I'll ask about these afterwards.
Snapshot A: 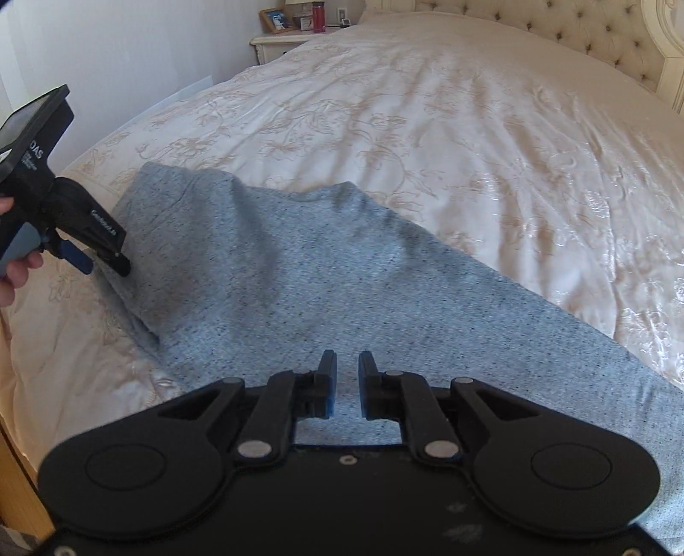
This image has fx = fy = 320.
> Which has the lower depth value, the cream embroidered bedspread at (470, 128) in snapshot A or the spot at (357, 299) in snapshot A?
The spot at (357, 299) in snapshot A.
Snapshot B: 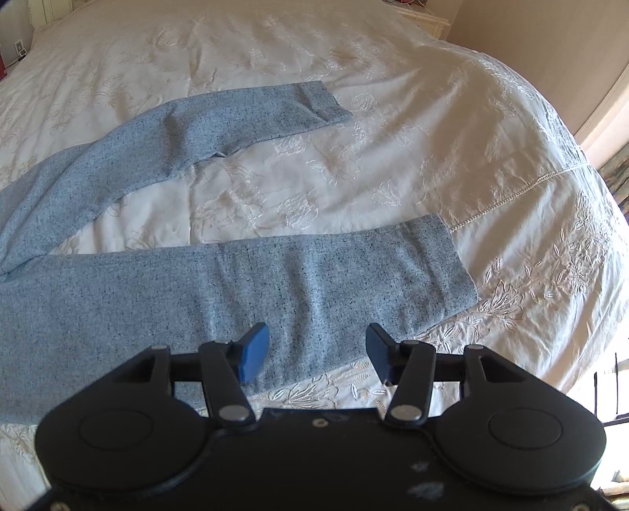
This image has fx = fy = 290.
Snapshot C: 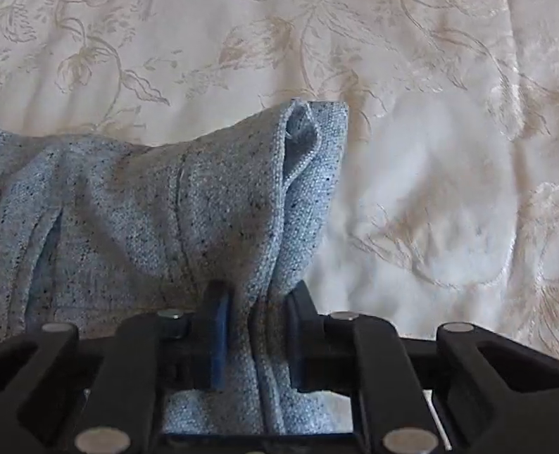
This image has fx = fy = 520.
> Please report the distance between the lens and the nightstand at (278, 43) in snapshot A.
Looks like 1338 millimetres.
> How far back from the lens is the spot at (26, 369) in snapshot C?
Approximately 74 millimetres.
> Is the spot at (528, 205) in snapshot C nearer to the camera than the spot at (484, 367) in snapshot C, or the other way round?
The spot at (484, 367) in snapshot C is closest.
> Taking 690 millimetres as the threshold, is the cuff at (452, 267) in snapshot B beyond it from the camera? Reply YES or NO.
NO.
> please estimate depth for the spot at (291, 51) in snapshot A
768 millimetres from the camera.
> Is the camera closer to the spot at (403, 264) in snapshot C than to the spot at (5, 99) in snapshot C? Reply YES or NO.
YES.
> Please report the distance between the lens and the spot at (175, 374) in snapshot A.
Close to 200 millimetres.
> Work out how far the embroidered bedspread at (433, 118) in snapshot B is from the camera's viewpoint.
468 millimetres or so.
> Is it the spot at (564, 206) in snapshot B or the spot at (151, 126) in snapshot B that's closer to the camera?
The closer one is the spot at (564, 206) in snapshot B.
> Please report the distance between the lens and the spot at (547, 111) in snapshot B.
It's about 435 millimetres away.
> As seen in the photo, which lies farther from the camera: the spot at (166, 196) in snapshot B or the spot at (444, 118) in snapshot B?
It's the spot at (444, 118) in snapshot B.
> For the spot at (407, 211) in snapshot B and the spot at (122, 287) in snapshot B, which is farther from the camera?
I'd go with the spot at (407, 211) in snapshot B.
